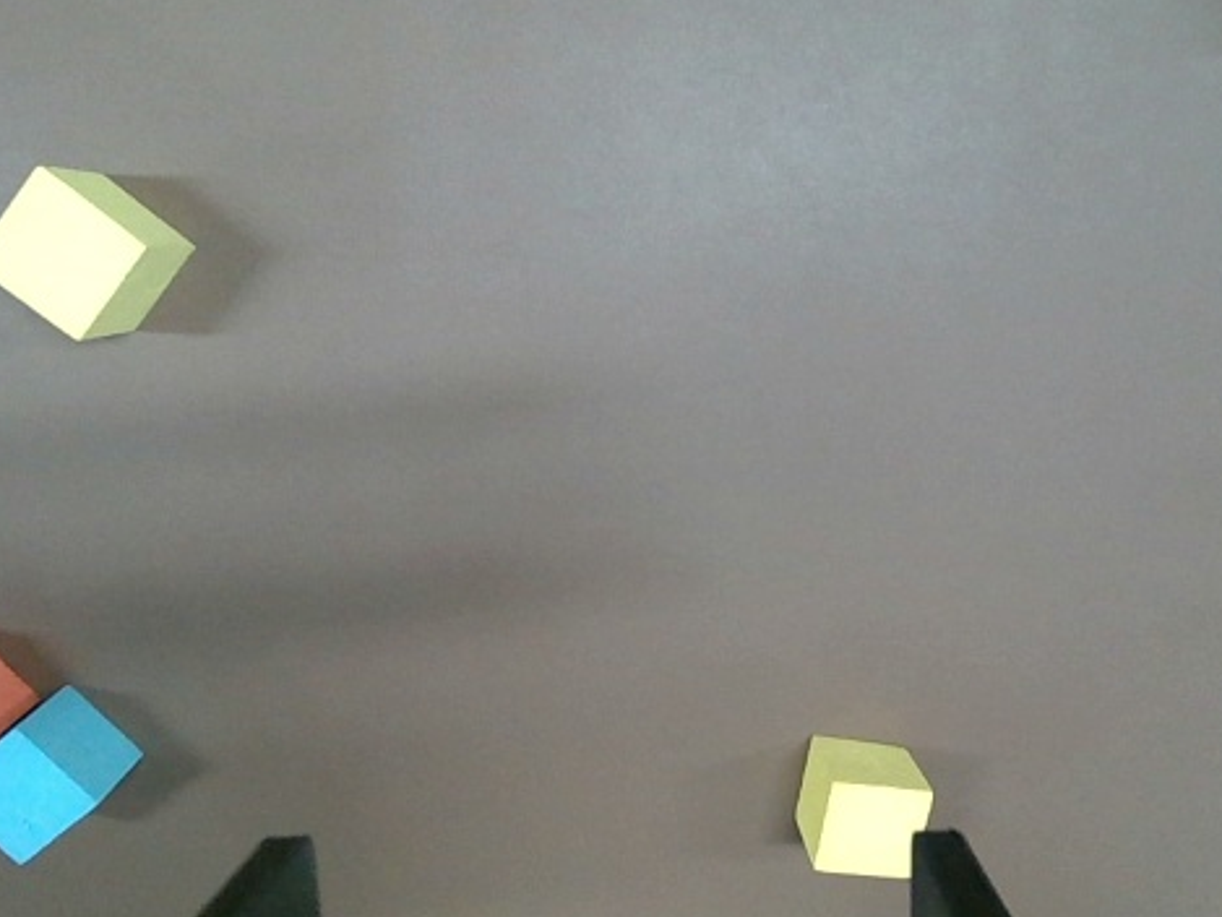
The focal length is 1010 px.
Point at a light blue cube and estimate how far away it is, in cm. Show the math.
Position in the image: (48, 772)
Endpoints: (6, 733), (78, 818)
Span in pixels = sqrt((78 - 6)^2 + (818 - 733)^2) = 111 px
Real span: about 6.0 cm
Distance from the camera = focal length * real span / span in pixels = 1010 * 6.0 / 111 = 54.6 cm
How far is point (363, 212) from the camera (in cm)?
54.6
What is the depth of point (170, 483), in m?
0.572
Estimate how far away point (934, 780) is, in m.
0.651
